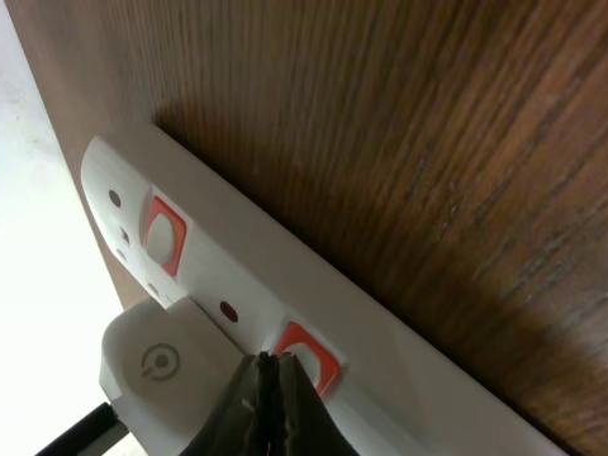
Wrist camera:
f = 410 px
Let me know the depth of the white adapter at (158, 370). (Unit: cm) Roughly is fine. 9 centimeters
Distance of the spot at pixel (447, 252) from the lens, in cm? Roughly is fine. 8 centimeters
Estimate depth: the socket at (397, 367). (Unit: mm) 89 millimeters
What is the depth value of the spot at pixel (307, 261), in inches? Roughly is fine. 4 inches
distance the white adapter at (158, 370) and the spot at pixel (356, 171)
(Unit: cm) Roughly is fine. 6 centimeters
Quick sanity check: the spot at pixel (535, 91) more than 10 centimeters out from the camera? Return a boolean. false
